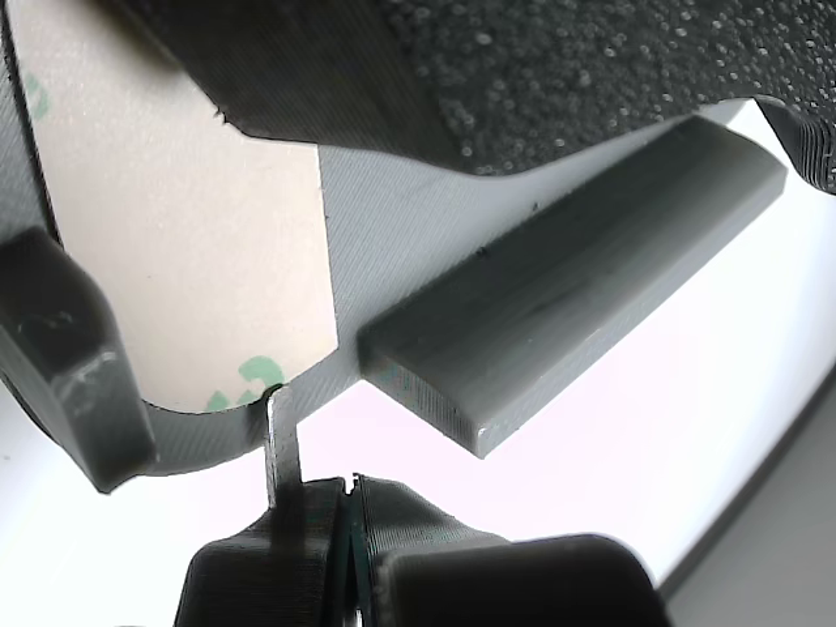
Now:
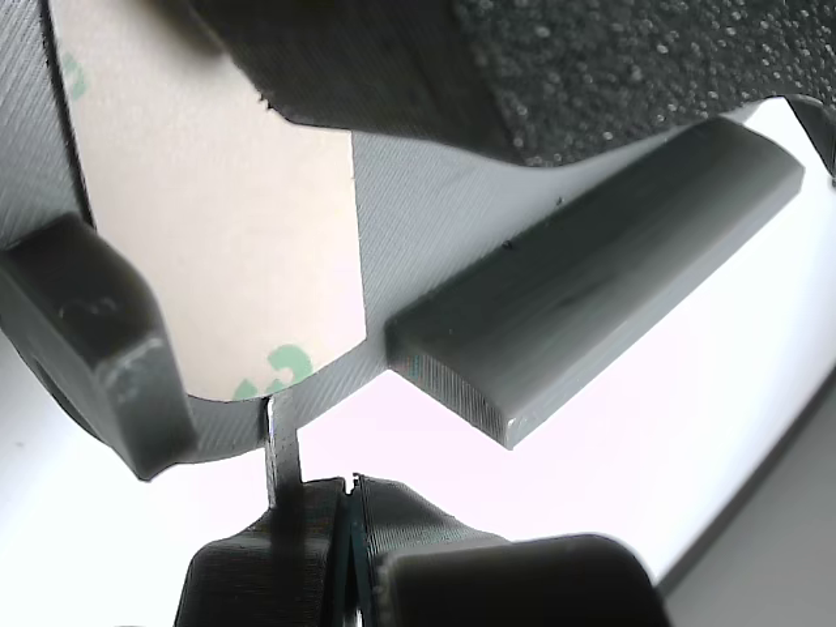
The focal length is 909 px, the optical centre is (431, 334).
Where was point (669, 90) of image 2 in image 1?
[620, 94]
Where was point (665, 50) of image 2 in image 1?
[613, 53]
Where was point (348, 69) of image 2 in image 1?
[294, 82]
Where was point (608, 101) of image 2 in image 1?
[557, 107]
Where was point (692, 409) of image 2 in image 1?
[686, 412]
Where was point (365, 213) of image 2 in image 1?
[333, 223]
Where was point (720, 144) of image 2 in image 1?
[700, 146]
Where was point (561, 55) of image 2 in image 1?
[504, 62]
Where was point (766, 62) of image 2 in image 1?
[721, 62]
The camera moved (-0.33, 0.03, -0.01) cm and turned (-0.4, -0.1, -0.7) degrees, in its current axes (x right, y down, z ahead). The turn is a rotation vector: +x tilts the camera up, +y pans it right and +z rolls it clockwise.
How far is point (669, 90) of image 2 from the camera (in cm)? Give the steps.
Same point in image 1: (620, 94)
Lens distortion: too large to triangulate
Depth by eye: about 6.0 cm
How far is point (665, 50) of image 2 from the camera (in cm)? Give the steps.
Same point in image 1: (613, 53)
Lens distortion: too large to triangulate
Depth by eye: about 5.6 cm
